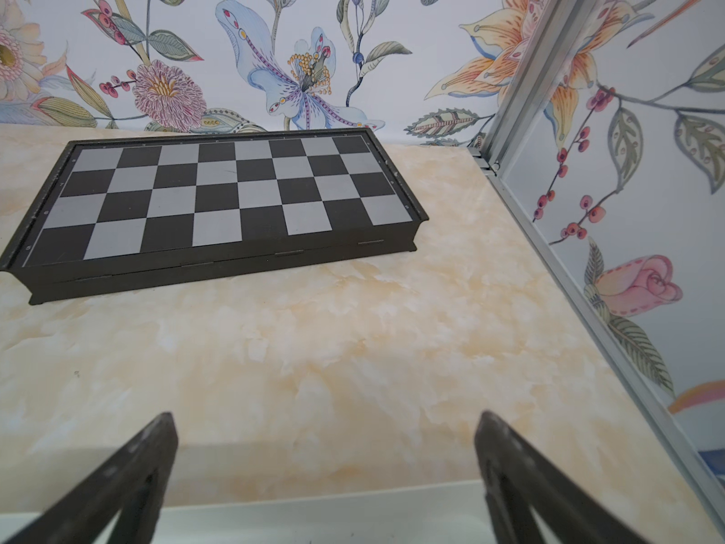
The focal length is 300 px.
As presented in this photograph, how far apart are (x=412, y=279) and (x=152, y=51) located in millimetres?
389

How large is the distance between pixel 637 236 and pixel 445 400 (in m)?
0.253

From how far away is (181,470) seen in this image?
0.162 metres

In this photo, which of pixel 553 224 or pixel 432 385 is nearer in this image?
pixel 432 385

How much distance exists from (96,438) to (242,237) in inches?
5.71

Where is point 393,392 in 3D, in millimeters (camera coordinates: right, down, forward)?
(20, 76, 214)

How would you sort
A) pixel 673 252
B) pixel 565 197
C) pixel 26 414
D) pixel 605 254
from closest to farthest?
pixel 26 414 → pixel 673 252 → pixel 605 254 → pixel 565 197

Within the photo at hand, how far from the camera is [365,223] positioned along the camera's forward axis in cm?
26.0

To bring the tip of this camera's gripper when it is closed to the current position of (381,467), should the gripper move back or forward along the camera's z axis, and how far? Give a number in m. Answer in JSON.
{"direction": "forward", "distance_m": 0.089}

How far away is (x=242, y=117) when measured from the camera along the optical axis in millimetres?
400

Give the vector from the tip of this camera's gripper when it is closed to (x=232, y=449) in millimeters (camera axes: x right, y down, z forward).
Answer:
(-66, 49, 77)

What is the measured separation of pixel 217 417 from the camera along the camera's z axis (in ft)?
0.595

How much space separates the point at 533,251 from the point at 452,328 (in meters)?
0.139

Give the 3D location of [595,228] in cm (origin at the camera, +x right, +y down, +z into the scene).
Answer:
(24.7, -4.5, 36.0)

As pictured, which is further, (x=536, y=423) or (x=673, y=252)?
(x=673, y=252)

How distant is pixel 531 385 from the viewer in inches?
9.35

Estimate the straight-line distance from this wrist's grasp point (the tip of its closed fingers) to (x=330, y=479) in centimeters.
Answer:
10.1

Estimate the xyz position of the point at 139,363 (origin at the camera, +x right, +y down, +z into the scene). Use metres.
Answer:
(-0.152, 0.058, 0.191)

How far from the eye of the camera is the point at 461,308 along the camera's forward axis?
270mm

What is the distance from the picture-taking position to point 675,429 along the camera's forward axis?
0.959ft

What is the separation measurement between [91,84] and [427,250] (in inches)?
17.91

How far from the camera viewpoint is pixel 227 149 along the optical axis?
0.294 m

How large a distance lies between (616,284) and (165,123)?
56.7cm

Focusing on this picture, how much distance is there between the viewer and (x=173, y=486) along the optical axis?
157 mm

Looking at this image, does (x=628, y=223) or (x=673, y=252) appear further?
(x=628, y=223)

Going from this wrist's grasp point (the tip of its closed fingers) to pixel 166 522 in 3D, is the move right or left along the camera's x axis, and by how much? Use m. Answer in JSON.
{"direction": "left", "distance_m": 0.078}

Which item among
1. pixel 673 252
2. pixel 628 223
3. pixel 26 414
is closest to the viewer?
pixel 26 414
